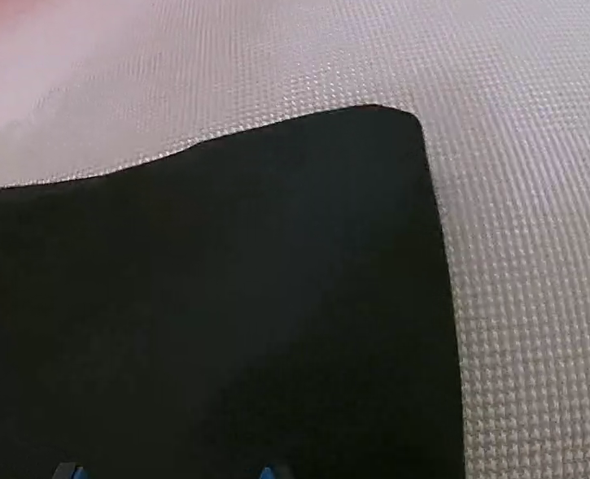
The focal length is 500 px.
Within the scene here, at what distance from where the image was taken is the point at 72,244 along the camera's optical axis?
158mm

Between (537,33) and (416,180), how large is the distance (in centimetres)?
10.8

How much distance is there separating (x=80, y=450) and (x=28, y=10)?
362 mm

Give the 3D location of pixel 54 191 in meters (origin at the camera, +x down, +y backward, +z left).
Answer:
(-0.022, -0.181, 0.092)

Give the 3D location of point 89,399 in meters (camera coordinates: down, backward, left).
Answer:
(0.045, -0.128, 0.058)

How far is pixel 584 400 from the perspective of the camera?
0.368 ft

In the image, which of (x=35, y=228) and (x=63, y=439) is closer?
(x=63, y=439)

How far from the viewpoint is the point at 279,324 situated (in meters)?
0.124

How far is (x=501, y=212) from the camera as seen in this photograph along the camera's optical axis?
14.6cm

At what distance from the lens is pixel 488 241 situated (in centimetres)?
14.3

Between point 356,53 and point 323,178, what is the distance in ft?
0.272

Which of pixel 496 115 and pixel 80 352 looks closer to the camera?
pixel 80 352

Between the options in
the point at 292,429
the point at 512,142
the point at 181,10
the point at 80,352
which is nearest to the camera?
the point at 292,429

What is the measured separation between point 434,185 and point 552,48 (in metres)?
0.094

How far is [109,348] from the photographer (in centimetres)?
13.5

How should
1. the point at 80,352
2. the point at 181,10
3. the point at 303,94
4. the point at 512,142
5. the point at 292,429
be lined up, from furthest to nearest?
the point at 181,10 > the point at 303,94 > the point at 512,142 > the point at 80,352 > the point at 292,429

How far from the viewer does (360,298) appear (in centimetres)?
12.4

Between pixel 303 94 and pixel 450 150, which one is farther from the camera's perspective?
pixel 303 94

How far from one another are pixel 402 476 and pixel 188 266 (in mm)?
81

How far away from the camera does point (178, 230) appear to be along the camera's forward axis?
148 millimetres

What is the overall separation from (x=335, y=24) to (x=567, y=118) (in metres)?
0.106

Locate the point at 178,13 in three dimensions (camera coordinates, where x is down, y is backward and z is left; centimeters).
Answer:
(-12.7, -25.4, 5.6)

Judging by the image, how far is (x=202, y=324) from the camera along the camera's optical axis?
0.426 feet
